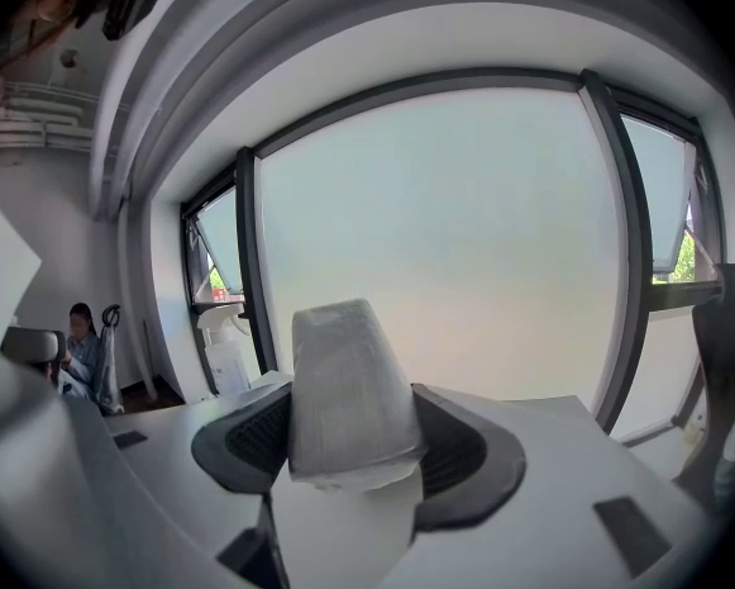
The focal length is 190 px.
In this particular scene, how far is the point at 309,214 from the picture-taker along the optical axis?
0.798 meters

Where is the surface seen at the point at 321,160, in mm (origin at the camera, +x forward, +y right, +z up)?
(738, -194, 597)

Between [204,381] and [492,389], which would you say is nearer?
[492,389]

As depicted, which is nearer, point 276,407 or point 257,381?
point 276,407

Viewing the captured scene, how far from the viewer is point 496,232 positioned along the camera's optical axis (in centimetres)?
55.7

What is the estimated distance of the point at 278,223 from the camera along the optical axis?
866 millimetres

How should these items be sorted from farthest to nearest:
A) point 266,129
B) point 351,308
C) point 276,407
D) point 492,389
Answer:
point 266,129 > point 492,389 > point 351,308 > point 276,407

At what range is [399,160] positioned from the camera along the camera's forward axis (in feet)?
2.068

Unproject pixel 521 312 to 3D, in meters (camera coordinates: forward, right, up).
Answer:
(0.559, 0.525, -0.058)

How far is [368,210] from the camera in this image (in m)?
0.702

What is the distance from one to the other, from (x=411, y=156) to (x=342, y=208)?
13.11 inches

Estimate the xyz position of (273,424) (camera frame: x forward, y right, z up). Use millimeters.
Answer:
(65, -38, -55)

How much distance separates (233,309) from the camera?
0.269 metres

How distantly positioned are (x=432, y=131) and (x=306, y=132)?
577mm

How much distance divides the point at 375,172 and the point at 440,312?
1.889 feet

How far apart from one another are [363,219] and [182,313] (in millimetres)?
1623

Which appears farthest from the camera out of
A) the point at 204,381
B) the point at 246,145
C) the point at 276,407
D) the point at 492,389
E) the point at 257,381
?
the point at 204,381

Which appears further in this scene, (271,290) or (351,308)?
(271,290)

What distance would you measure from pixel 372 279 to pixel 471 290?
14.07 inches

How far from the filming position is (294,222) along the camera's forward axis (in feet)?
2.731

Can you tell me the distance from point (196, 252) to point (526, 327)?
2.172 m

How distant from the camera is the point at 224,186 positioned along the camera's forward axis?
2.999 feet

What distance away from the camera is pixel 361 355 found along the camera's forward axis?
0.086 m
